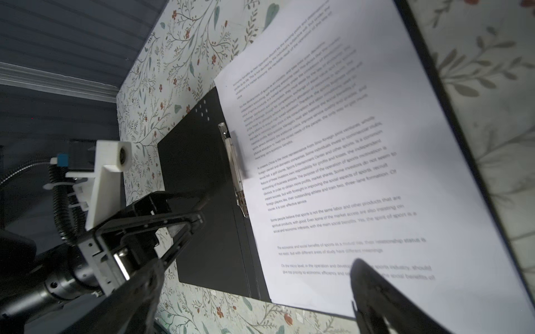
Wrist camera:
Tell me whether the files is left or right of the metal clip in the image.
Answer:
Right.
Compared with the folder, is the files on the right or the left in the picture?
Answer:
Right.
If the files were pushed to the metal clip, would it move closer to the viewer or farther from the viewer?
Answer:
Farther.
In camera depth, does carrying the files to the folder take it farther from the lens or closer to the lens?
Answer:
Farther.
